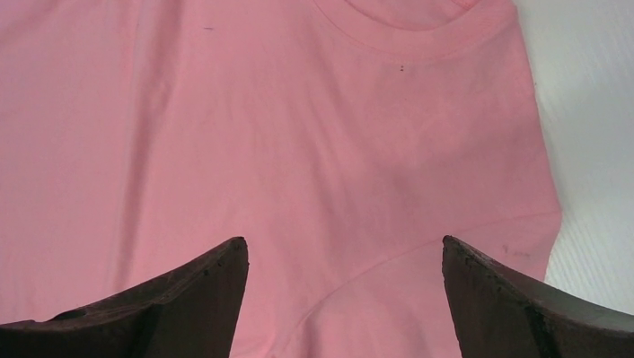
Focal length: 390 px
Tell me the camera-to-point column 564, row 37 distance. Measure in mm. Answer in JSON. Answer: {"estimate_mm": 208}
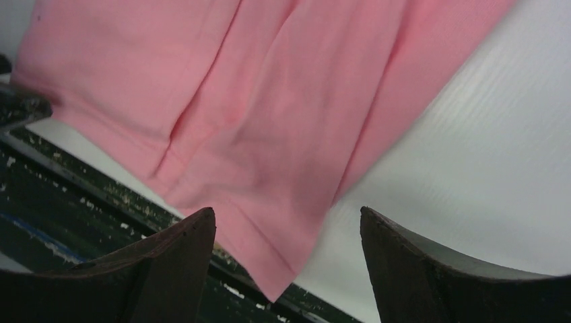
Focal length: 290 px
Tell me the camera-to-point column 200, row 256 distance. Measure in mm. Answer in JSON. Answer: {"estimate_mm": 120}
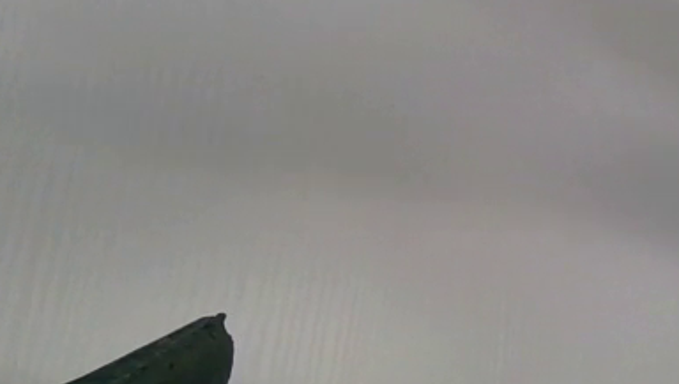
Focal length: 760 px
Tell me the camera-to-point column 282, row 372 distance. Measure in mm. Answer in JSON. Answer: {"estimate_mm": 314}
